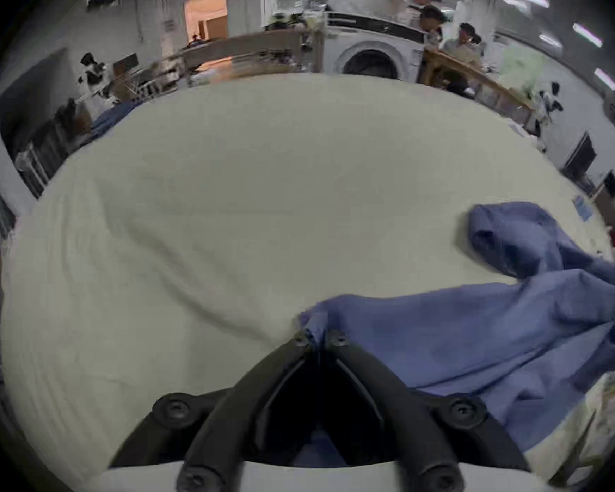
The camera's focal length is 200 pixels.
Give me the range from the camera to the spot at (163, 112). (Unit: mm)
347
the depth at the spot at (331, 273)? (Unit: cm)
13.9
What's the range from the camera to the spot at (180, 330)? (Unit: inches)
4.4
